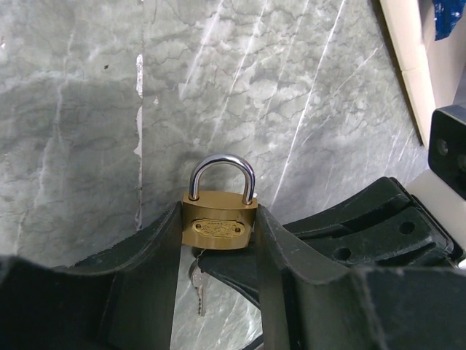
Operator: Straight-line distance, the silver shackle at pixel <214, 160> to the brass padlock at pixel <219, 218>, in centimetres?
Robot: ~3 centimetres
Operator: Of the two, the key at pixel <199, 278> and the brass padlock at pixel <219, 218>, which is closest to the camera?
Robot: The brass padlock is nearer the lens.
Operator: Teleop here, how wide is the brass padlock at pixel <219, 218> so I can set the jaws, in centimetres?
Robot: About 4 centimetres.
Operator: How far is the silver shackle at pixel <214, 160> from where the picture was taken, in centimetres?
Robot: It's 13 centimetres away.
